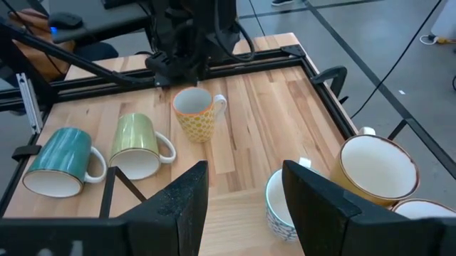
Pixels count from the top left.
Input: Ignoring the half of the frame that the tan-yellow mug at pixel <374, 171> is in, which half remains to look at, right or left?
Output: left
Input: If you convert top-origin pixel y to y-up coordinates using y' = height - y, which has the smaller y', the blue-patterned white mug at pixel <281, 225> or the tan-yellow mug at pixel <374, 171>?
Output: the blue-patterned white mug
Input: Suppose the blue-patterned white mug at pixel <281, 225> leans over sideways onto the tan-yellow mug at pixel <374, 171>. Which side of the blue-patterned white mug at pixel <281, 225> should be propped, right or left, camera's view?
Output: right
